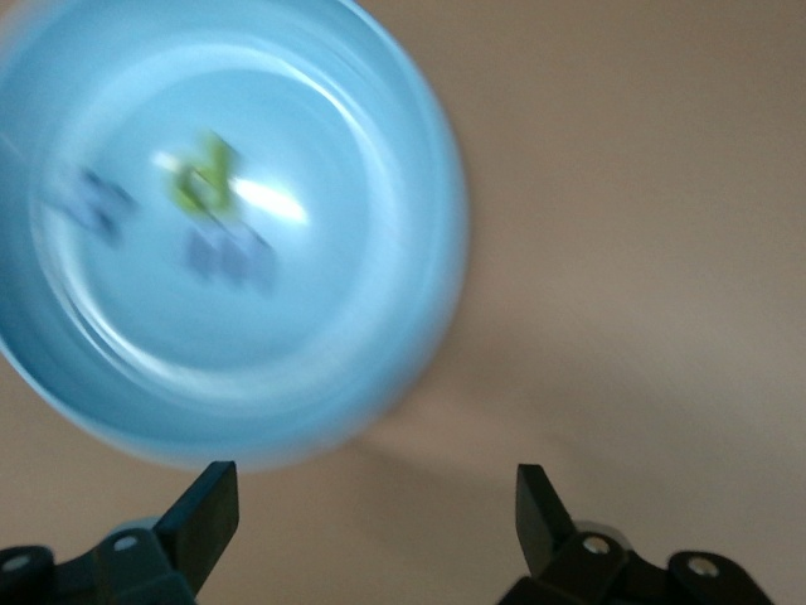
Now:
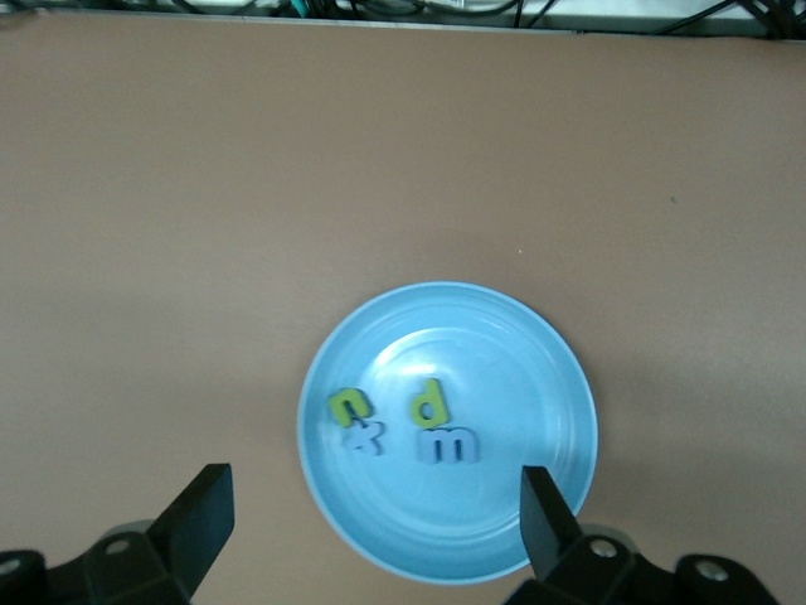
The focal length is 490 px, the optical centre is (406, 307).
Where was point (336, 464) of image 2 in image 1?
[27, 236]
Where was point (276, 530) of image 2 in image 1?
out of view
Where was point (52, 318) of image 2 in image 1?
out of view
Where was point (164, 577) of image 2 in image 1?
on the gripper
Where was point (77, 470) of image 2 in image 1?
out of view
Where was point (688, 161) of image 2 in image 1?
out of view
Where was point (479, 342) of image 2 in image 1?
[310, 91]
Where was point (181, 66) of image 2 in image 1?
out of view
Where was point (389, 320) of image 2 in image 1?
[163, 8]
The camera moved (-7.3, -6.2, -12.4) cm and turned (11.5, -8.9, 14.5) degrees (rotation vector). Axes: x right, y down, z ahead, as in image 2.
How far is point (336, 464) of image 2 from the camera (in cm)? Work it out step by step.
Match in image 1: (27, 236)
Lens distortion: small
Without the rotation = (27, 236) rotated by (-11.5, 8.9, -14.5) degrees = (140, 416)
Parallax in x = 140 − 336 = -196 px
Pixels from centre = 140 − 406 = -266 px
Depth = (focal length × move right − pixels from centre × move ahead) ÷ parallax = (490 × (-7.3) − (-266) × (-12.4)) ÷ (-196) = (-3577 − 3298.4) ÷ (-196) = -6875.4 ÷ (-196) = 35.1 cm
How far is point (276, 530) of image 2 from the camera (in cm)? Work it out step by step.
Match in image 1: out of view, so can't triangulate
Estimated depth ≈ 36.1 cm
